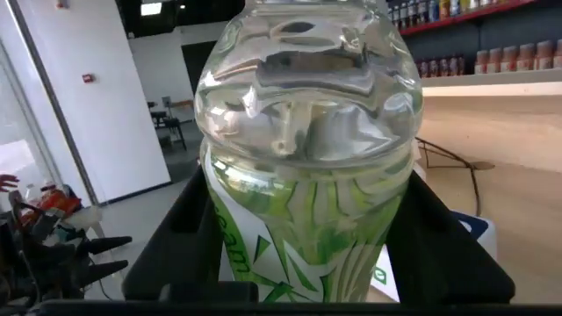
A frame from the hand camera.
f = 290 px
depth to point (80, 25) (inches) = 109.7
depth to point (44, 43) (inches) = 106.1
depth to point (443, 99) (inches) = 26.0
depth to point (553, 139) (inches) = 19.3
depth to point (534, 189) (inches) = 18.2
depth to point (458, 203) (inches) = 18.6
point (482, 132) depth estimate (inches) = 23.7
